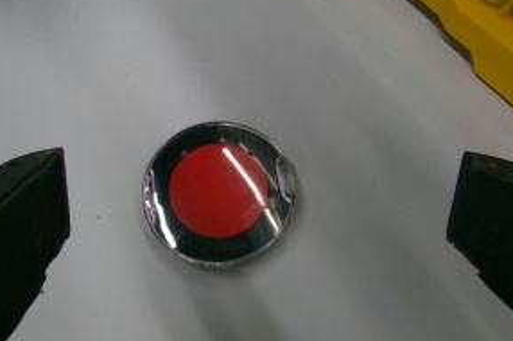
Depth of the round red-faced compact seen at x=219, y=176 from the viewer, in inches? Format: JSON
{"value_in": 6.4}

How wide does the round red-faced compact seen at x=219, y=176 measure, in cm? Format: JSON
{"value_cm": 5.9}

